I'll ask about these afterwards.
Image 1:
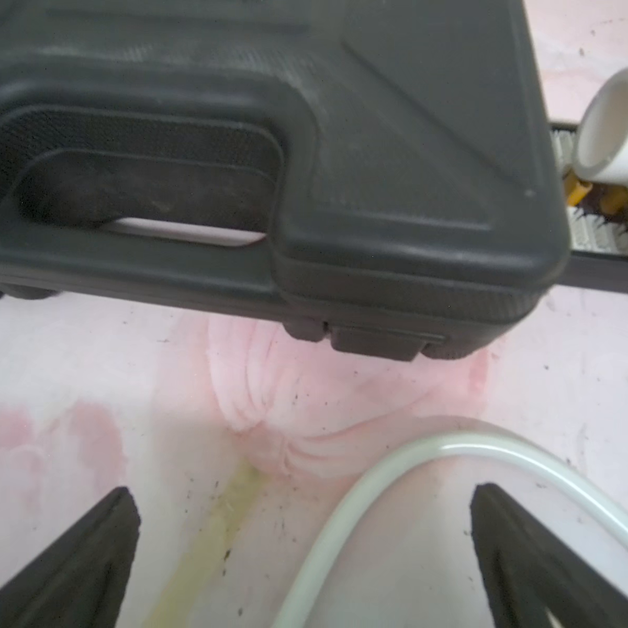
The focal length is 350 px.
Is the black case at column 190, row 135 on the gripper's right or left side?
Left

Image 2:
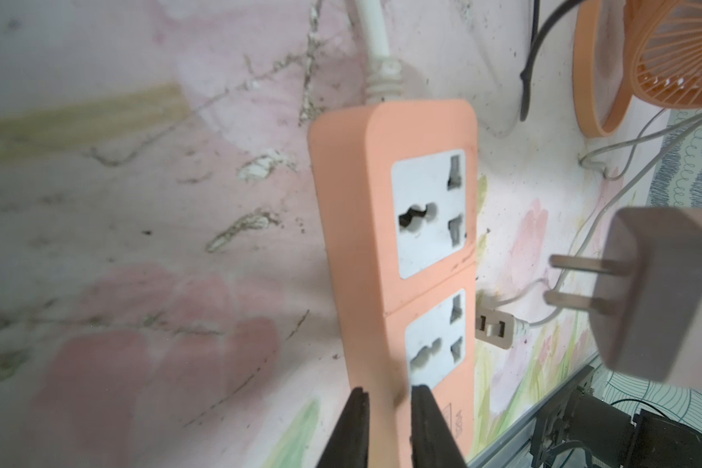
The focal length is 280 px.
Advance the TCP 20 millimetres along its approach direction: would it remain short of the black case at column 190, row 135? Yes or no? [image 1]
Yes

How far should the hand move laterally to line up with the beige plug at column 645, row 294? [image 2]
Right by 61 millimetres

